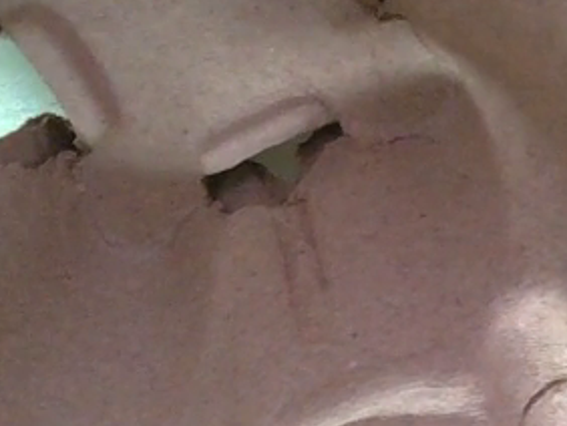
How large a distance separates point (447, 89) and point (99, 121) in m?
0.05

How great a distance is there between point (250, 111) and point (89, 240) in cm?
2.9

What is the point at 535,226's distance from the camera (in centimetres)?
9.2

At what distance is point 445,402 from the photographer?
87 millimetres

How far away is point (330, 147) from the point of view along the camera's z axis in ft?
0.37

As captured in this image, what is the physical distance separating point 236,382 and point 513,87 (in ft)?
0.16

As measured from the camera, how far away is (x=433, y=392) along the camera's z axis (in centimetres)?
8.7

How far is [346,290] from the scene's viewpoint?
0.10m

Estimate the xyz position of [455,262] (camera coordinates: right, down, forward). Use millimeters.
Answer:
(21, 6, 96)

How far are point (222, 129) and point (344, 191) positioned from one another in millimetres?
19

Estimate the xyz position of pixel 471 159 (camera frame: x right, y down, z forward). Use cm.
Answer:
(2.6, -0.7, 10.4)

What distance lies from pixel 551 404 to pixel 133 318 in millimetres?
58

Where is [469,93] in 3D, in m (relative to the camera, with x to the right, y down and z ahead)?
(0.026, -0.016, 0.106)

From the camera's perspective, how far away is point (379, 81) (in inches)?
4.26

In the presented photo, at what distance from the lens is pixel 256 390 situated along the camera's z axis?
0.312 feet

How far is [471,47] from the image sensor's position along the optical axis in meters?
0.09

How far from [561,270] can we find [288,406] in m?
0.04

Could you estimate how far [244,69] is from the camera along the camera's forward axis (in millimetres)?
108
